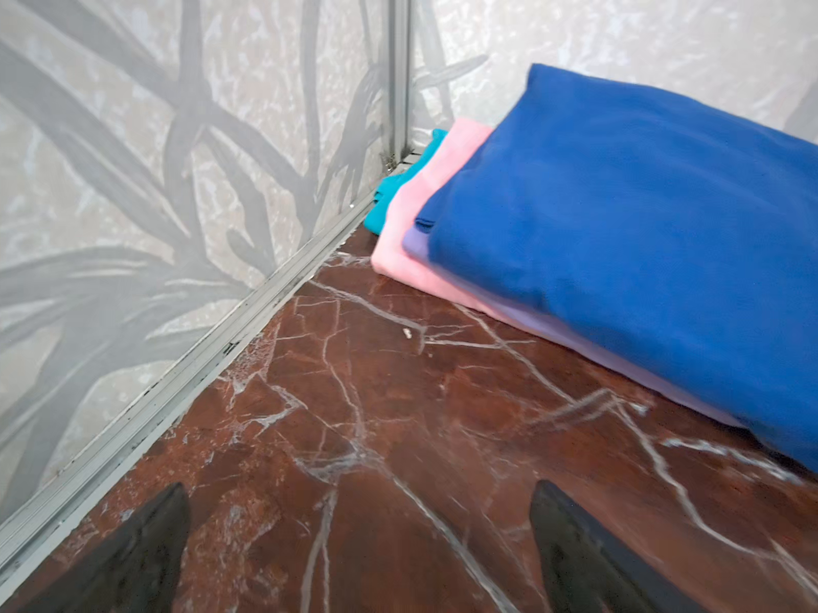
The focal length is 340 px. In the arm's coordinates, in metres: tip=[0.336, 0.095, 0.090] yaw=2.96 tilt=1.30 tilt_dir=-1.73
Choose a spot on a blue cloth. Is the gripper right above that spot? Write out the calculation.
Blue cloth: pixel (635, 211)
Spot straight below the gripper: (366, 579)
Error right in the picture ≈ 0.159 m
Error up in the picture ≈ 0.140 m
Picture right, in the arm's axes = (cos(yaw), sin(yaw)) = (cos(2.96), sin(2.96)) = (-0.984, 0.181)
Picture up, in the arm's axes = (-sin(yaw), cos(yaw)) = (-0.181, -0.984)
Move = error right × picture right + error up × picture up = 0.159 × (-0.984, 0.181) + 0.140 × (-0.181, -0.984) = (-0.182, -0.109) m
Goal = tip + move = (0.336, 0.095) + (-0.182, -0.109) = (0.154, -0.014) m
Distance to move = √((-0.182)² + (-0.109)²) = 0.212 m
Lined up (within 0.02 m)? 0.212 ≥ 0.02, so no
